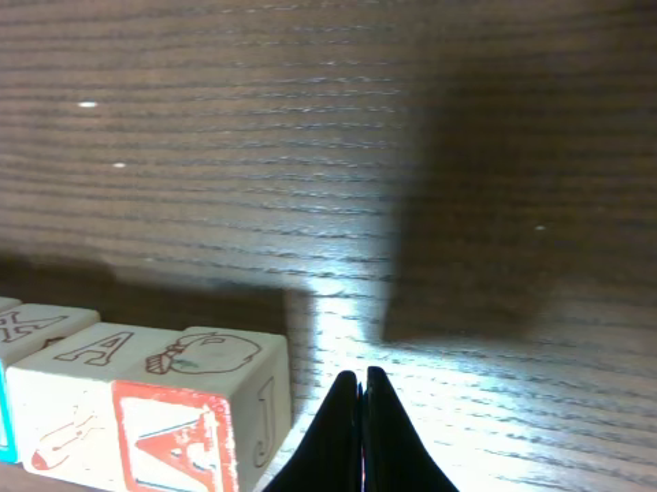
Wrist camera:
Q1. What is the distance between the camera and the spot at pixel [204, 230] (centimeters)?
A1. 11.7 centimeters

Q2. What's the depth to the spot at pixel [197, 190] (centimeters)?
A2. 11.5 centimeters

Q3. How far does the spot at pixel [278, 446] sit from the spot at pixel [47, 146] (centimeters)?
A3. 10.3 centimeters

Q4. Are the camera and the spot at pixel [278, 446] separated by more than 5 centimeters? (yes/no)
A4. yes

